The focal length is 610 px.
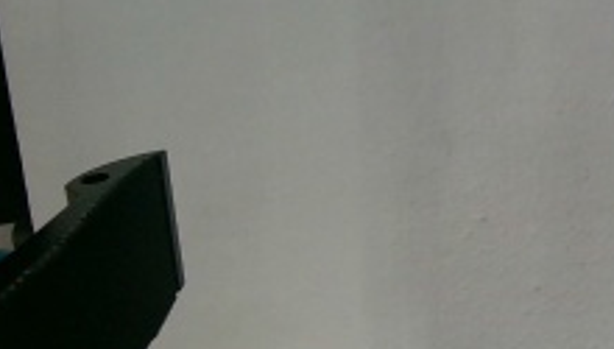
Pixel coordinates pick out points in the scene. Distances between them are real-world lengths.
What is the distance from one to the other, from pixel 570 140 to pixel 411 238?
6.9 cm

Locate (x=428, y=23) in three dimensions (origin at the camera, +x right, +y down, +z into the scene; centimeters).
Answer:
(4.3, -5.3, 20.8)

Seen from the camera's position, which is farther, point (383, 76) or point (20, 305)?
point (383, 76)

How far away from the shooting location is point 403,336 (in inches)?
9.21

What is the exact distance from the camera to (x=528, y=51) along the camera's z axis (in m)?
0.204

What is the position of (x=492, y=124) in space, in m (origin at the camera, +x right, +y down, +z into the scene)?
(0.067, -0.018, 0.212)

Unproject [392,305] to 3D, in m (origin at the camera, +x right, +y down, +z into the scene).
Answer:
(0.033, 0.050, 0.232)

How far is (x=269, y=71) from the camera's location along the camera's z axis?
8.67 inches

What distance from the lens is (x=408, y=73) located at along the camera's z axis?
21.3 centimetres

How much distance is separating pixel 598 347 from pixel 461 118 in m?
0.104

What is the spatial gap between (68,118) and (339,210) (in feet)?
0.343

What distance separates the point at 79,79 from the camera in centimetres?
23.2

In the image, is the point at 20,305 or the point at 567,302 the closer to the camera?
the point at 20,305

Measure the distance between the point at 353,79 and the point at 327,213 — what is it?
50 millimetres

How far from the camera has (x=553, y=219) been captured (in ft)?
0.707

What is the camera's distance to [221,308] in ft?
0.795

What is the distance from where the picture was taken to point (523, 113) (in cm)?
20.9

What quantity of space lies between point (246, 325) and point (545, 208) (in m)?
0.122

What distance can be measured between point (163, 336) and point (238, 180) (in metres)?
0.069

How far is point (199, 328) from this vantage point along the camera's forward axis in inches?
9.67

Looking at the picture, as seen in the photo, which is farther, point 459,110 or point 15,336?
point 459,110
